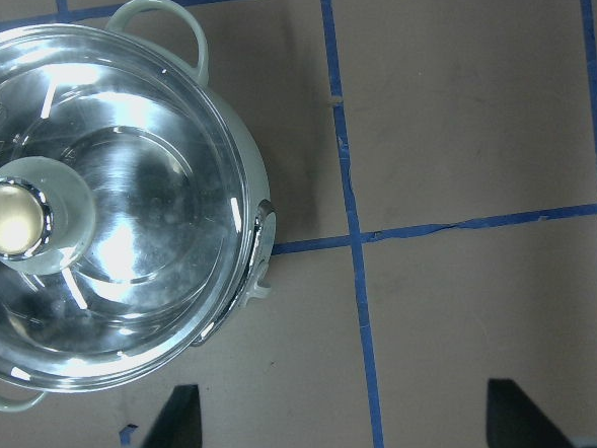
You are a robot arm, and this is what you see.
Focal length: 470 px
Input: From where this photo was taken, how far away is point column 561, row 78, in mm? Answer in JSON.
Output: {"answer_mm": 428}
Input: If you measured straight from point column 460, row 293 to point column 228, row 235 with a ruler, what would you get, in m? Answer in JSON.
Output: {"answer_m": 0.239}
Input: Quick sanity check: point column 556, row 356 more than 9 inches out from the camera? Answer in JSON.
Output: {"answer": true}
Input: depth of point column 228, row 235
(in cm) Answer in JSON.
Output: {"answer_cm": 32.9}
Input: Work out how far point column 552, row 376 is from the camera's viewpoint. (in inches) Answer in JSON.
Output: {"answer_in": 17.6}
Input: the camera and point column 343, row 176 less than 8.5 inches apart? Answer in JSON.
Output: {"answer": false}
